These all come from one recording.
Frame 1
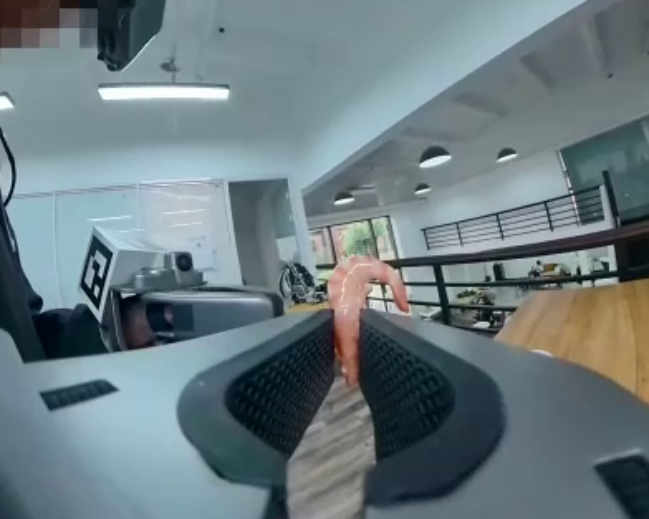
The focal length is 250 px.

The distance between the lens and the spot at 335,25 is 172 centimeters.
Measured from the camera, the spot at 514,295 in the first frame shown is 649 centimeters away.
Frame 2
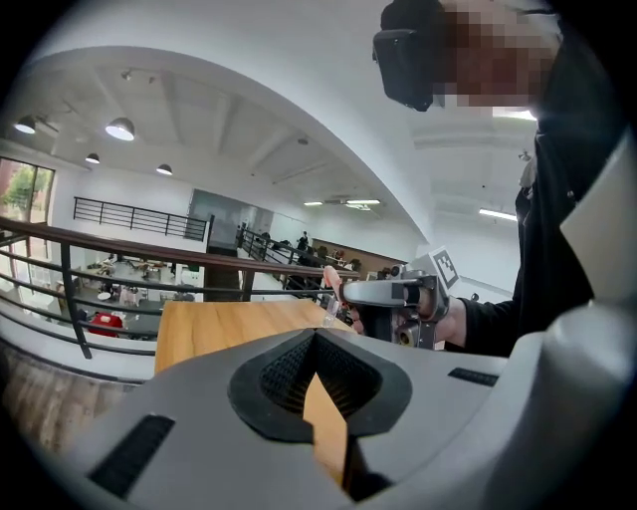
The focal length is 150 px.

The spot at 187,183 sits 367 centimeters from the camera.
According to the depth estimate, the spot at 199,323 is 52 centimeters from the camera.
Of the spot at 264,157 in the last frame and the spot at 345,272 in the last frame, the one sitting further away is the spot at 264,157 in the last frame.
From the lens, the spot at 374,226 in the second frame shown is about 452 centimeters away.
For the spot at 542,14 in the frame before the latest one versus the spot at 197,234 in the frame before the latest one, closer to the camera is the spot at 542,14 in the frame before the latest one.
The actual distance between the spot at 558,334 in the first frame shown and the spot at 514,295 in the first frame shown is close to 758 centimeters.
